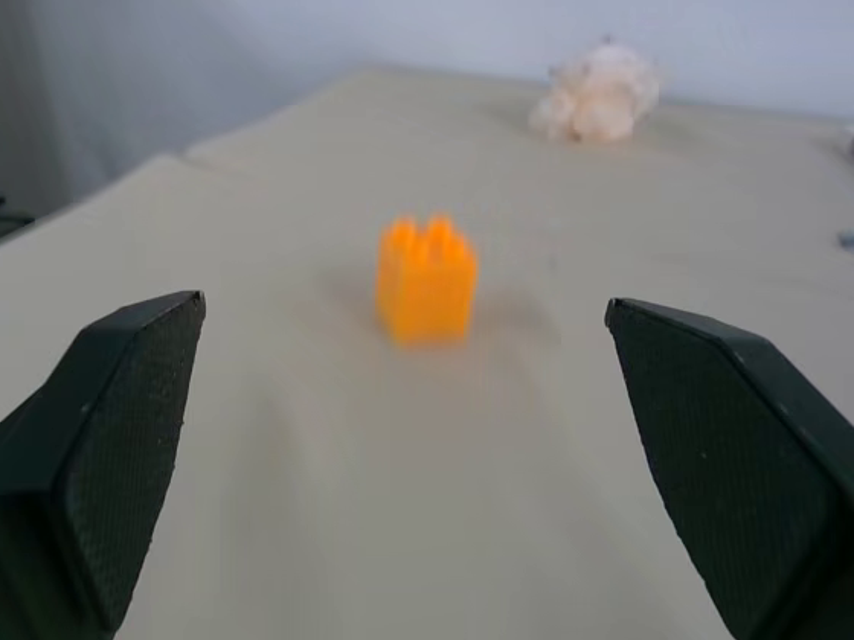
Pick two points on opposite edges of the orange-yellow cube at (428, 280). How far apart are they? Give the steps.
Actual size ≈ 4.2 cm
Endpoints: (375, 280), (476, 280)
Apparent size = 476 - 375 = 101 px
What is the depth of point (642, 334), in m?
0.092
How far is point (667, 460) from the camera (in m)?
0.083
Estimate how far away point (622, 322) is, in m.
0.098
